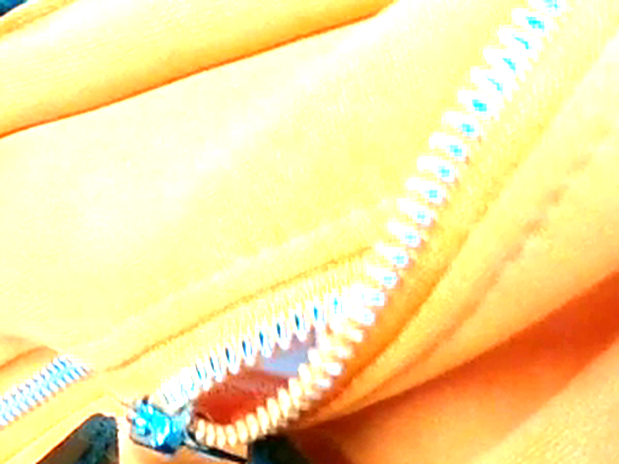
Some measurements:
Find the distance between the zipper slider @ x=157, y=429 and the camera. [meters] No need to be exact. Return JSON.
{"result_m": 0.12}
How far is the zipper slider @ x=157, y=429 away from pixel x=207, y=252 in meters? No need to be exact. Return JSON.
{"result_m": 0.03}
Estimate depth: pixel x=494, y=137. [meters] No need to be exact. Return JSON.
{"result_m": 0.10}
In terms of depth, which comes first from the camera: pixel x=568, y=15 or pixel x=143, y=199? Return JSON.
{"result": "pixel x=568, y=15"}
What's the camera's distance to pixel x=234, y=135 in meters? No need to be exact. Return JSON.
{"result_m": 0.11}
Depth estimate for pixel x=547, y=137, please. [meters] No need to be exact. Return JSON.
{"result_m": 0.09}
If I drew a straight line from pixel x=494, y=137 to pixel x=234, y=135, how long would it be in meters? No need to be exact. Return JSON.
{"result_m": 0.04}
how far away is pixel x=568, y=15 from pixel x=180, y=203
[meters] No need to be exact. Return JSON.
{"result_m": 0.05}
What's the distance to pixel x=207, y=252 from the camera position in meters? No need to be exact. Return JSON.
{"result_m": 0.11}
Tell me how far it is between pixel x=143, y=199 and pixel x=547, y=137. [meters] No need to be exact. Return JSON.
{"result_m": 0.06}
